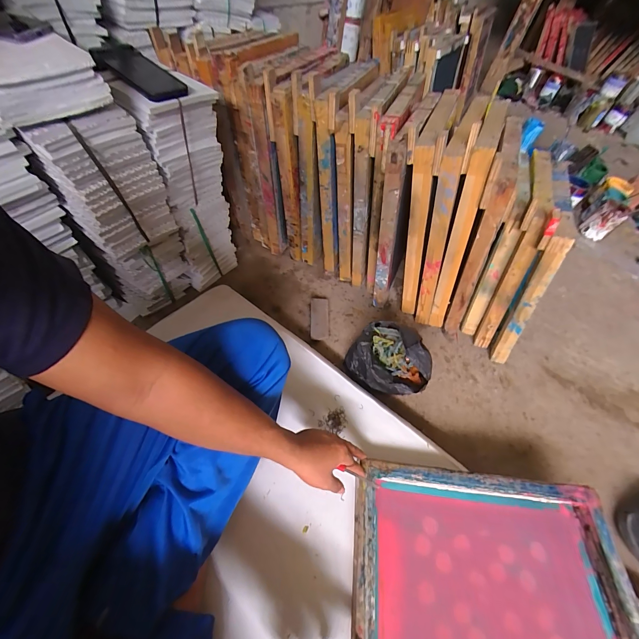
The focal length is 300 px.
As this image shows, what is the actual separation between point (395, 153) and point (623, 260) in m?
1.186

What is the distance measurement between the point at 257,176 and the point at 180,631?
0.883m

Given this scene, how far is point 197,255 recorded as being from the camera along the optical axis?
2.668ft

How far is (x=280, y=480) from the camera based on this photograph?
575 millimetres

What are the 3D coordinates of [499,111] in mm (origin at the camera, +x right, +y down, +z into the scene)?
(397, -459, 670)

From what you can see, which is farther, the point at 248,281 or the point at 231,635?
the point at 248,281

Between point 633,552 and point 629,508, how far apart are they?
0.079 meters

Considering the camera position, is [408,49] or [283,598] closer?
[283,598]

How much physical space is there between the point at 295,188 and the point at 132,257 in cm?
42.4

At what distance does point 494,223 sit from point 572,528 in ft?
1.961

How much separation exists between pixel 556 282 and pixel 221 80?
1211 millimetres

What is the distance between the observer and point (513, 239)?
0.659 m

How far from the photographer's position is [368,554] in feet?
1.615

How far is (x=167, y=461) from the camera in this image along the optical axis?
0.438 m

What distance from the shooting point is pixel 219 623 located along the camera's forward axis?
0.448 m

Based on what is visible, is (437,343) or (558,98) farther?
(558,98)

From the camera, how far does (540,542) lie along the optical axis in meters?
0.556

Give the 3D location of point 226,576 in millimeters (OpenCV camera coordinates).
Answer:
(-149, 411, 486)

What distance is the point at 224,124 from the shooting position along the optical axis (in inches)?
30.04

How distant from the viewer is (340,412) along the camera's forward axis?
662 mm

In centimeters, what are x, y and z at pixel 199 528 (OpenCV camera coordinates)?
(-17.1, 29.7, 43.2)

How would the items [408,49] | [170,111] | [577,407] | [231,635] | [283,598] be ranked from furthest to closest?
[408,49], [577,407], [170,111], [283,598], [231,635]

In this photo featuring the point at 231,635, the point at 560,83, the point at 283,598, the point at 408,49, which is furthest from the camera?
the point at 560,83
